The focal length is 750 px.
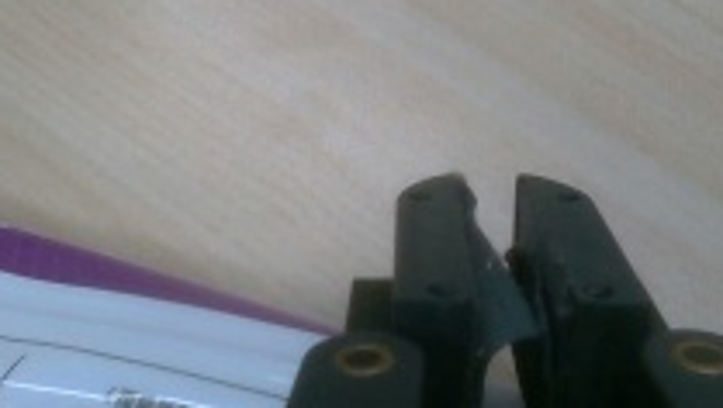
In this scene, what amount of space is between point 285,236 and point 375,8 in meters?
0.050

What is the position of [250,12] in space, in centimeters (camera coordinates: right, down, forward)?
(-2.2, -3.9, 15.4)

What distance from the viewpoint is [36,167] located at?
0.147 meters

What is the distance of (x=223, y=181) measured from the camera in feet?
0.464

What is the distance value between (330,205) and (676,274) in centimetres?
6.2

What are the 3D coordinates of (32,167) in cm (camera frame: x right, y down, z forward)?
(-6.2, -0.7, 14.7)

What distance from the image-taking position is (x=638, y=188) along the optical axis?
0.432 feet

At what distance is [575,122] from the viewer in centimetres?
13.7

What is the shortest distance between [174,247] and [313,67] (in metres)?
0.043

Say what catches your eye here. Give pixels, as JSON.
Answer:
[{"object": "toothpaste tube", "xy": [32, 344]}]

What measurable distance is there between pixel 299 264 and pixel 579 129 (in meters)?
0.057

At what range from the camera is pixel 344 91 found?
0.145m

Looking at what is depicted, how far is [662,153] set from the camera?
0.133 metres

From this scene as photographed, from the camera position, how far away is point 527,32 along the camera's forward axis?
14.5 cm

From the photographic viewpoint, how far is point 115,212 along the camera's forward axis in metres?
0.142
